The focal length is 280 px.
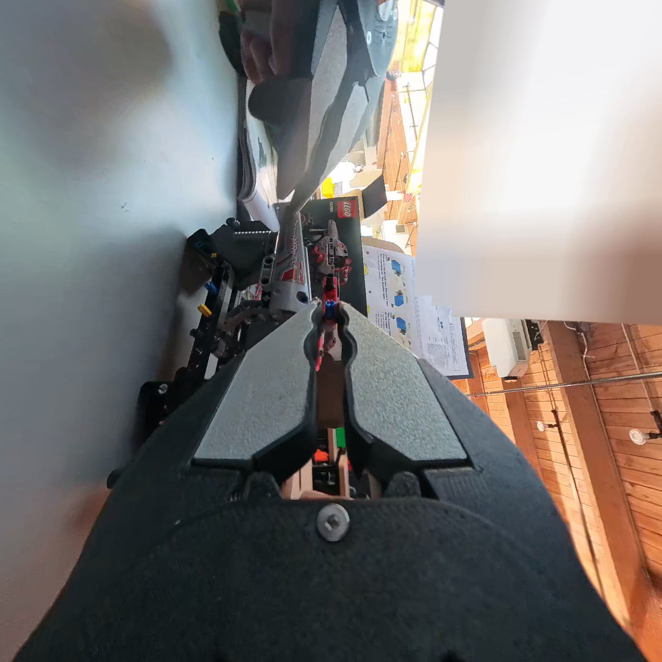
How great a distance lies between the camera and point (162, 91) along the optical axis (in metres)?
0.178

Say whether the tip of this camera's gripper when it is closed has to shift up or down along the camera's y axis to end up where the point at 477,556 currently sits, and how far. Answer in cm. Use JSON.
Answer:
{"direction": "down", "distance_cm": 5.1}

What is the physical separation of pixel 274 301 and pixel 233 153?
0.223m

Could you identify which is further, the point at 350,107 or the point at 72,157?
the point at 350,107

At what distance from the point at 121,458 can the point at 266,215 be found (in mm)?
299

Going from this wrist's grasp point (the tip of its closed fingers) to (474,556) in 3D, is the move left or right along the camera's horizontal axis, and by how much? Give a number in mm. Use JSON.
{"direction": "right", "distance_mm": 24}

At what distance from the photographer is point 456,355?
0.707 m

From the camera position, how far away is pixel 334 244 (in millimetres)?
421

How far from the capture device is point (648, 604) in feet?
8.194

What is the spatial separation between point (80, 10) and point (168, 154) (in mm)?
64

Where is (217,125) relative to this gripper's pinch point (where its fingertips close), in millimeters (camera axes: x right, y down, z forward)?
(-106, -178, 106)

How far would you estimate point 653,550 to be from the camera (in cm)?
249.8

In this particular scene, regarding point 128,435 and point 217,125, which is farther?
point 217,125

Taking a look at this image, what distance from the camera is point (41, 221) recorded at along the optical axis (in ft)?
0.331

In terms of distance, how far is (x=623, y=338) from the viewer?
263.5 cm

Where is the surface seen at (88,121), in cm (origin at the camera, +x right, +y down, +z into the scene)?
(-10.7, -9.3, 12.3)

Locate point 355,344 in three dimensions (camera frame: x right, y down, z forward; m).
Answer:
(0.009, 0.005, 0.102)

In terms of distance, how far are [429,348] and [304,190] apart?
1.723ft

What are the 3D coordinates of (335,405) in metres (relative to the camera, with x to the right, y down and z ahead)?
(0.007, 0.116, 0.431)

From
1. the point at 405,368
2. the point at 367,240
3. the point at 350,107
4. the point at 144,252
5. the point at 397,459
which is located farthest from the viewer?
the point at 367,240

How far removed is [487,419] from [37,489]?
14.5 centimetres

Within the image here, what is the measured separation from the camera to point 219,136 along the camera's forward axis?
0.263 m

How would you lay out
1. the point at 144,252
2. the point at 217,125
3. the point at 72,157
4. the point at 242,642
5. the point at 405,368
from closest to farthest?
1. the point at 242,642
2. the point at 405,368
3. the point at 72,157
4. the point at 144,252
5. the point at 217,125

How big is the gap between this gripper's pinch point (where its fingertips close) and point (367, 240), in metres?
0.489

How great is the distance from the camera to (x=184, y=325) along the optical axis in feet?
0.614

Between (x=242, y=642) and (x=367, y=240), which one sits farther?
(x=367, y=240)
